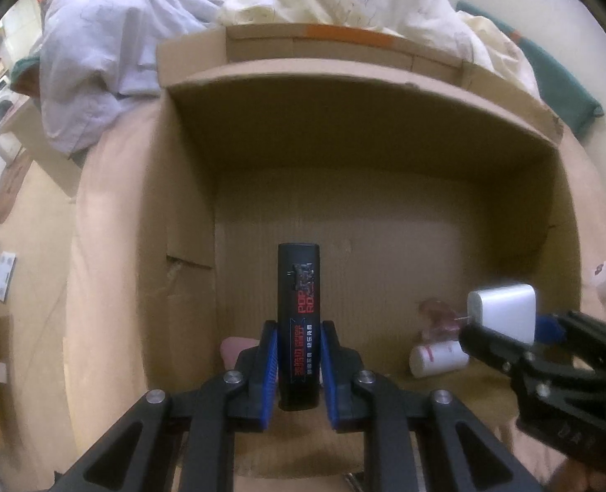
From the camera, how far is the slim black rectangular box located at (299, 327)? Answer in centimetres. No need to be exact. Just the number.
10
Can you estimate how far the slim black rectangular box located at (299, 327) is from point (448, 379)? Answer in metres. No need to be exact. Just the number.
0.15
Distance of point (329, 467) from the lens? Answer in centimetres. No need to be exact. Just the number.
8
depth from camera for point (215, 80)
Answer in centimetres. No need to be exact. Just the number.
10
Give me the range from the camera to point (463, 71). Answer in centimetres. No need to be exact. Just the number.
22
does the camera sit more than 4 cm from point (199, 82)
yes
